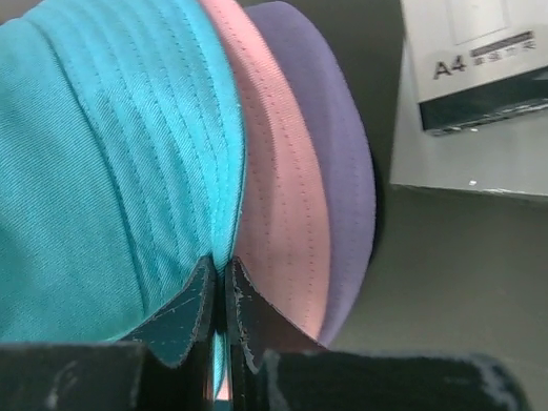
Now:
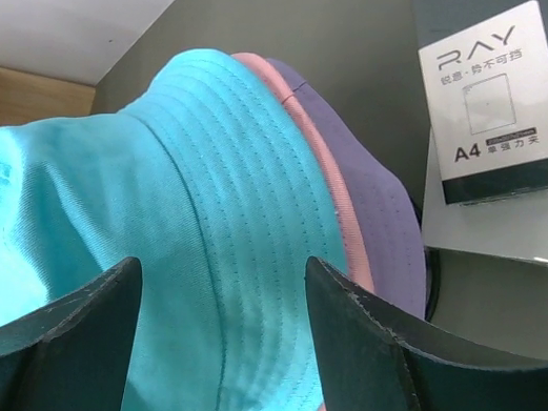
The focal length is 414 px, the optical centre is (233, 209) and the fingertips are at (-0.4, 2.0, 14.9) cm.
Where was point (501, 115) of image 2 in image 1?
[491, 18]
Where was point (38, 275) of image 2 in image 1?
out of view
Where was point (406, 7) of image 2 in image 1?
out of view
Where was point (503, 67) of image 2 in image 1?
out of view
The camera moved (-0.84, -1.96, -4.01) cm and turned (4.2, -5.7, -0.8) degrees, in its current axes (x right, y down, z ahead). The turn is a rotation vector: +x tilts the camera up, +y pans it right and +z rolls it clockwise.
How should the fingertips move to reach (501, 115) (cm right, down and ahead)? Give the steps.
Match in image 1: (491, 18)
Lens distortion: small
Corrected for the turn = (491, 18) rotated by (-4.2, 5.7, 0.8) degrees = (545, 46)
Shift in y = 46 − 115 = -69 px
Pixels from centre = 46 − 209 = -163 px
Depth = (focal length × move down − pixels from centre × move ahead) ÷ shift = (414 × (-1.96) − (-163) × (-4.01)) ÷ (-69) = (-811.44 − 653.63) ÷ (-69) = -1465.07 ÷ (-69) = 21.2 cm
Right of the camera ≈ 13.9 cm
Down from the camera ≈ -4.9 cm
From the fingertips = (right, down, depth) − fingertips = (13.9, -4.9, 21.2) − (-0.4, 2.0, 14.9) = (14.3, -6.9, 6.3) cm
Between the fingers? no
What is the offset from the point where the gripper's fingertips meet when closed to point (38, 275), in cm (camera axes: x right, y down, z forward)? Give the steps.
Match in image 1: out of view, so can't triangulate
Estimated depth ≈ 15.1 cm
Right of the camera = (x − centre x) × depth ÷ focal length = (38 − 233) × 15.1 ÷ 414 = -7.1 cm
Down from the camera = (y − centre y) × depth ÷ focal length = (275 − 209) × 15.1 ÷ 414 = 2.4 cm
From the fingertips = (right, down, depth) − fingertips = (-7.1, 2.4, 15.1) − (-0.4, 2.0, 14.9) = (-6.7, 0.4, 0.2) cm
Between the fingers? no
